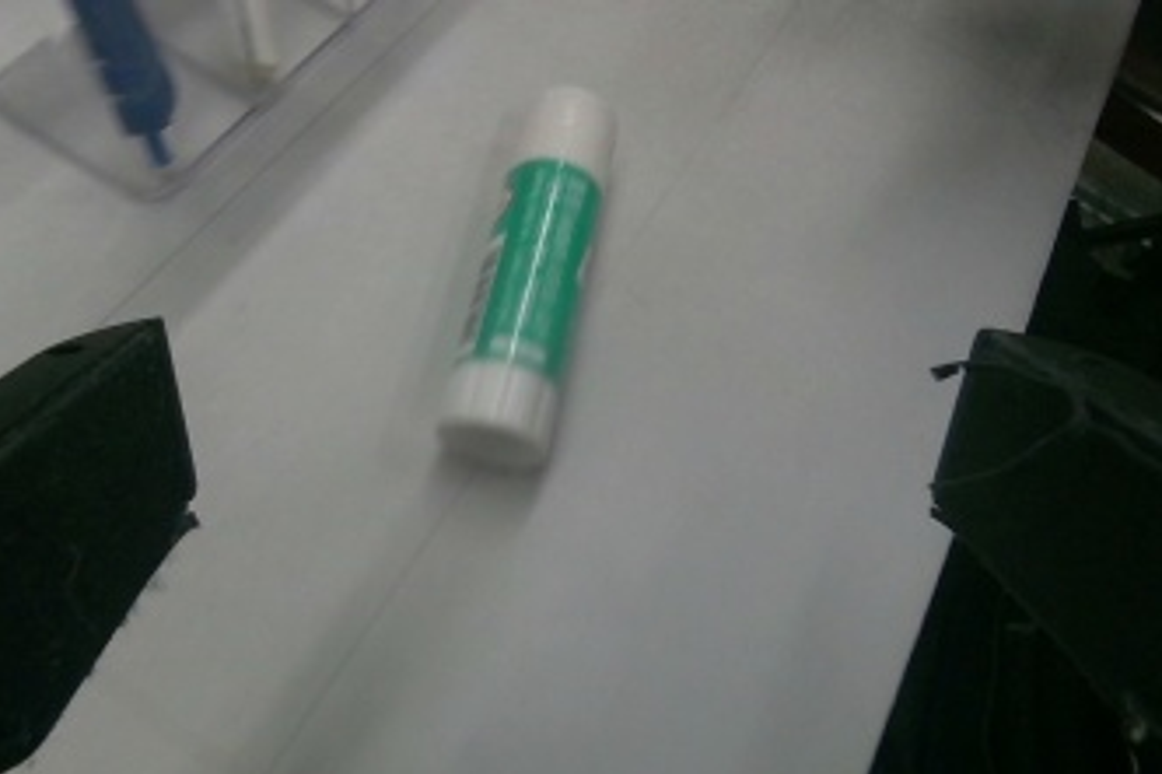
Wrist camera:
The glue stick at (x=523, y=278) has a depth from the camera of 0.17 m.
